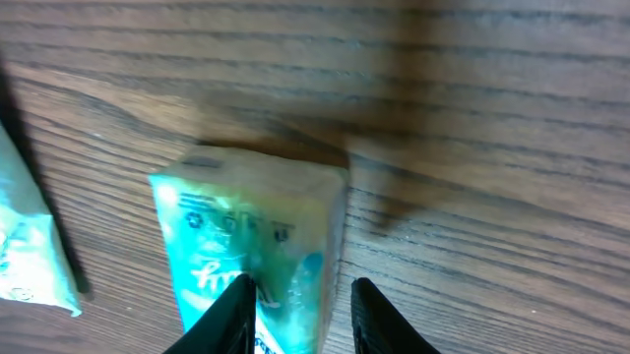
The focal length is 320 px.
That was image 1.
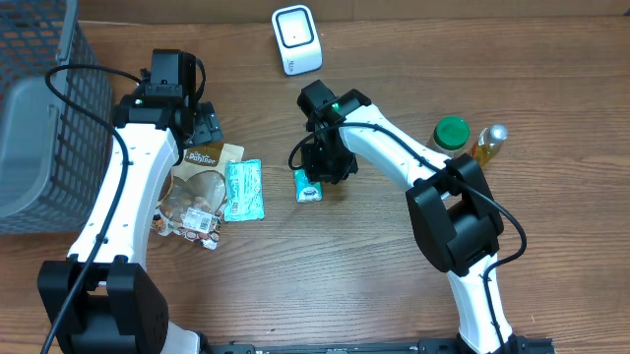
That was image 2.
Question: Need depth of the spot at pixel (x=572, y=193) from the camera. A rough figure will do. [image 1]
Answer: 8 cm

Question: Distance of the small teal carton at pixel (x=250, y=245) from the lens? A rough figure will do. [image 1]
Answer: 8 cm

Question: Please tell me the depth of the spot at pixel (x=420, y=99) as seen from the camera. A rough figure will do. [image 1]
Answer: 8 cm

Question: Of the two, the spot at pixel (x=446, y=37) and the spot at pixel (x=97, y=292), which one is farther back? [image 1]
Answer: the spot at pixel (x=97, y=292)

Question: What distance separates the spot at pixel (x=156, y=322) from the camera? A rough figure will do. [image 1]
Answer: 16 cm

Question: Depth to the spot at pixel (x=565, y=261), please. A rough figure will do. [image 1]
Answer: 9 cm

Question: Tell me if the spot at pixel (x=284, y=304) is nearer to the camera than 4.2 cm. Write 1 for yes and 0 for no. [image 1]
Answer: 0

